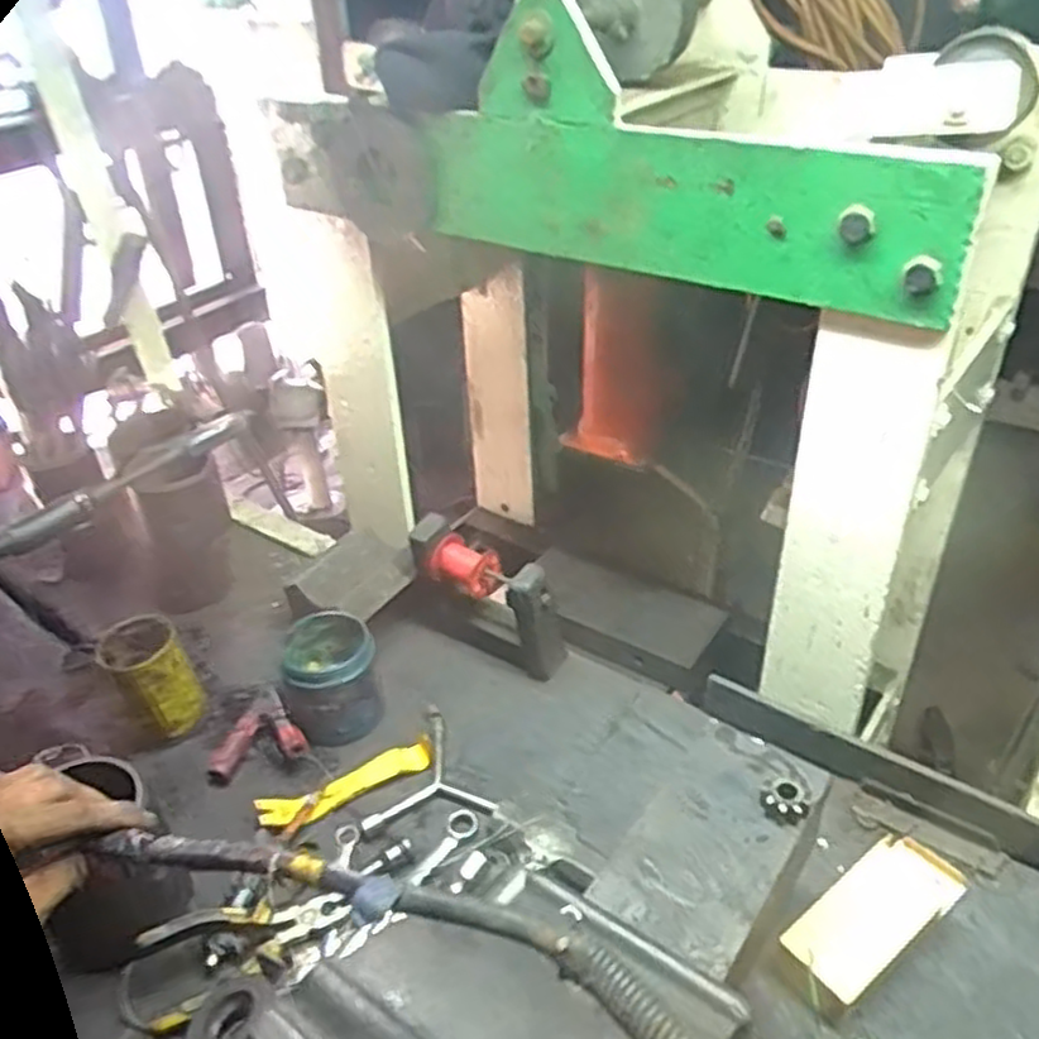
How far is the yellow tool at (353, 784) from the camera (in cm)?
81.6
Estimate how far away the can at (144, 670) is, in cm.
87.0
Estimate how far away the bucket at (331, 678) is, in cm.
87.5
